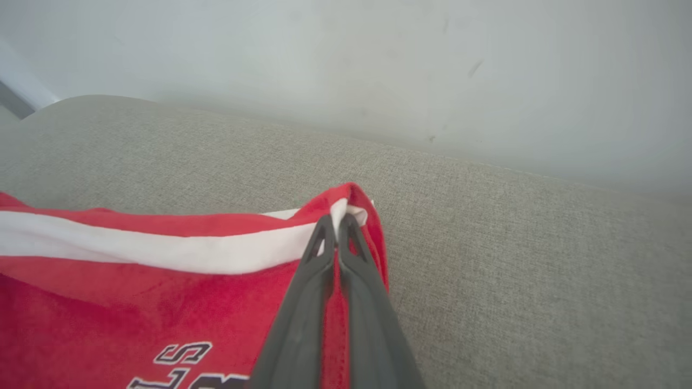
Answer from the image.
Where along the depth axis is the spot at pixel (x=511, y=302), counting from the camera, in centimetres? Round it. 11 cm.
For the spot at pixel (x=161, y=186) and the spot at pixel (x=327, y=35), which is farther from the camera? The spot at pixel (x=327, y=35).
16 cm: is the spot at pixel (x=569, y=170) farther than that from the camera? Yep.
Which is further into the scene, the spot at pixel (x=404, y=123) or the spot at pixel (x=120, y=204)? The spot at pixel (x=404, y=123).
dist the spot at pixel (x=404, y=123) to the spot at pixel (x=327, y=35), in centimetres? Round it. 13 cm.
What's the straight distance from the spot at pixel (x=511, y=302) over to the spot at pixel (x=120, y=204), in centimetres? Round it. 24 cm.
